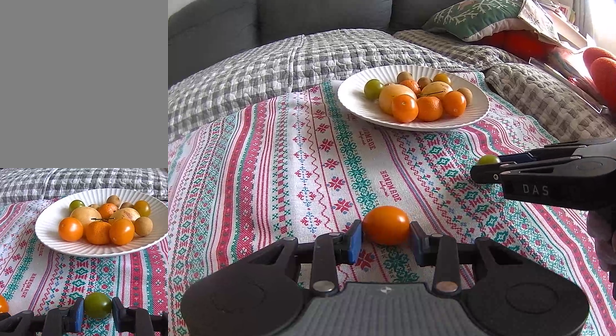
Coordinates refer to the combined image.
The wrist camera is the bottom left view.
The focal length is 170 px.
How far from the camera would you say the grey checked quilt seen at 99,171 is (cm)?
39.4 centimeters
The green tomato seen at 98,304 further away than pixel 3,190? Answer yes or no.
no
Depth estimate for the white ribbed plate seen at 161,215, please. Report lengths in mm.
231 millimeters
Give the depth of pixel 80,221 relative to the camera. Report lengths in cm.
23.5 centimeters
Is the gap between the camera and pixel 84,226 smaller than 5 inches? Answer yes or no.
no
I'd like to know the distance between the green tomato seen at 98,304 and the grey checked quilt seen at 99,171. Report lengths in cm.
36.6 centimeters
